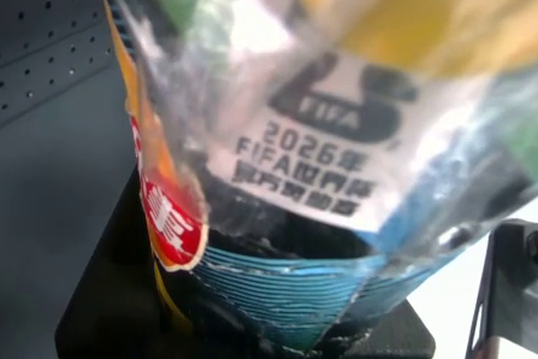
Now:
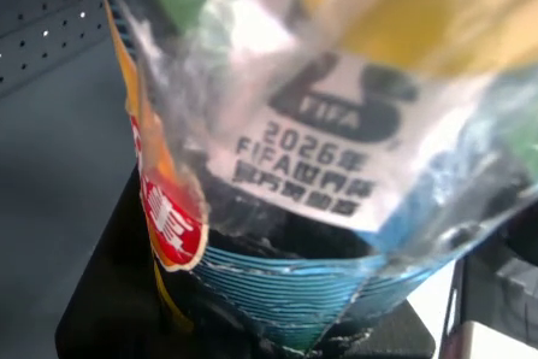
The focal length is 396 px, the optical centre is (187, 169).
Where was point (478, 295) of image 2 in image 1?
[504, 312]
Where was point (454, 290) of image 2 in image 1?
[480, 306]
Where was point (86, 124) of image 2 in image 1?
[108, 137]
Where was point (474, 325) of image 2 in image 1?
[500, 341]
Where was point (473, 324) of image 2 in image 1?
[499, 339]
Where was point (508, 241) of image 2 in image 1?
[535, 257]
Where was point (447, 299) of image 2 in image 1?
[472, 314]
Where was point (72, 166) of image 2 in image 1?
[96, 179]
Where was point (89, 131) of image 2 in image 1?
[111, 145]
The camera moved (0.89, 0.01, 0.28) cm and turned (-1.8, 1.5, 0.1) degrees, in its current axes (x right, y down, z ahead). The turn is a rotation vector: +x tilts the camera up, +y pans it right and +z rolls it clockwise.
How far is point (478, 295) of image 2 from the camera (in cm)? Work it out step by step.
In image 1: (504, 312)
Lens distortion: small
With the camera's turn undone = (504, 312) rotated by (1.8, -1.5, -0.1) degrees = (484, 295)
Parallax in x = 484 − 478 = 6 px, too small to triangulate
Estimated depth ≈ 47.4 cm
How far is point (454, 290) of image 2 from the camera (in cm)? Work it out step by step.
In image 1: (480, 306)
Lens distortion: small
With the camera's turn undone = (480, 306) rotated by (1.8, -1.5, -0.1) degrees = (462, 289)
Parallax in x = 462 − 454 = 8 px, too small to triangulate
Estimated depth ≈ 49.8 cm
